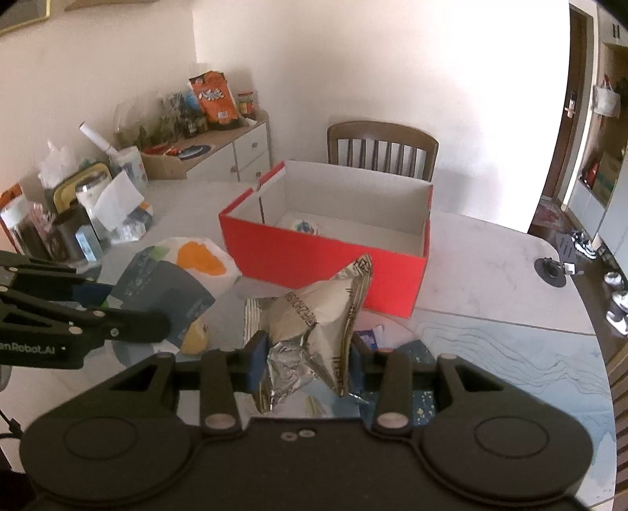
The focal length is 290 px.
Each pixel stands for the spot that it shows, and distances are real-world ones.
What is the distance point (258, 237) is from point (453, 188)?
1086 mm

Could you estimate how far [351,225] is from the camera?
1.765 feet

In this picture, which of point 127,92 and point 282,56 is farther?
point 282,56

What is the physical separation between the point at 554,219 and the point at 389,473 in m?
2.963

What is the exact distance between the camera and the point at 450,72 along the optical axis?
823mm

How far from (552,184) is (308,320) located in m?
3.289

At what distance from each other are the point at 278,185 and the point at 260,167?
0.759 metres

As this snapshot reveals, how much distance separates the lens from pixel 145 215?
1.848ft

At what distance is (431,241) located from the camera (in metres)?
0.500

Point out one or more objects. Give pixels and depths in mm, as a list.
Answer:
- tissue pack [173, 287]: 165 mm
- white table [491, 271]: 436 mm
- blue patterned mat [510, 354]: 315 mm
- crumpled silver-brown snack bag [318, 315]: 137 mm
- box [322, 260]: 359 mm

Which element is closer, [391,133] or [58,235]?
[58,235]

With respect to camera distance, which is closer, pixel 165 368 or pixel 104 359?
pixel 165 368

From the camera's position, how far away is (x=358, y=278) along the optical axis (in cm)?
16.0

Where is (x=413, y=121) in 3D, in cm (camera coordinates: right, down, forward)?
(42.4, -59.0, 101.4)

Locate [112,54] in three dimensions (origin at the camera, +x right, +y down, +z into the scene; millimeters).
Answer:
(-656, -721, 610)

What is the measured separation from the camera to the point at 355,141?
1124 mm

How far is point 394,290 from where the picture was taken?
34.7 centimetres

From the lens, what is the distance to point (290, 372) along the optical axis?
0.128 meters
